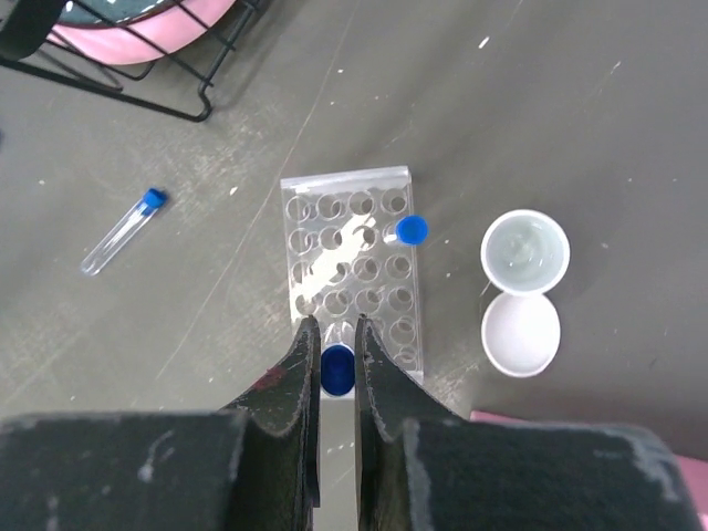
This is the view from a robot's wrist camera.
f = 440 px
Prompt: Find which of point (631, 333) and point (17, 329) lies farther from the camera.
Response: point (17, 329)

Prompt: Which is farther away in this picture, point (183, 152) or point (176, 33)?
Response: point (183, 152)

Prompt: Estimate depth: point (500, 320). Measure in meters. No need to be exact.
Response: 0.25 metres

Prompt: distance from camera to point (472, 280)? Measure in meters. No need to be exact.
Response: 0.27 metres

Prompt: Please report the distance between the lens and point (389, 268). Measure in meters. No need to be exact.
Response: 0.25 metres

